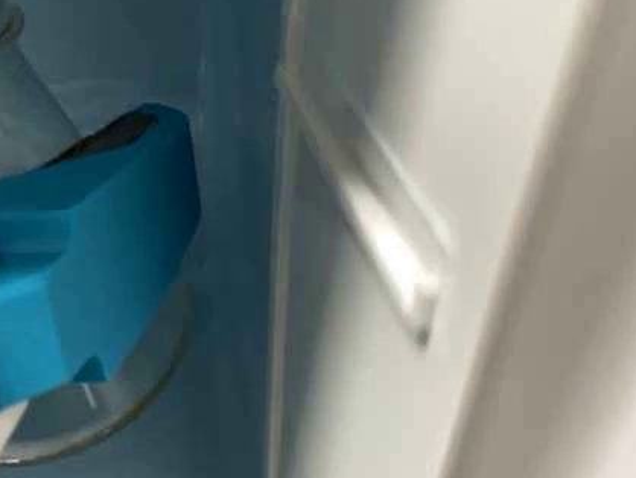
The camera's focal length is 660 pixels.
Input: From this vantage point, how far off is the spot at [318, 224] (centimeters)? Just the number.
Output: 12.5
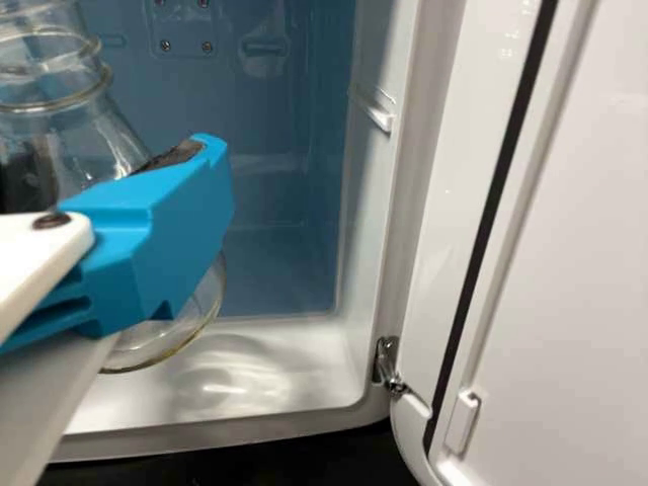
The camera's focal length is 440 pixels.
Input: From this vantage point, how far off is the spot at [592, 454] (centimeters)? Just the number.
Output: 15.2
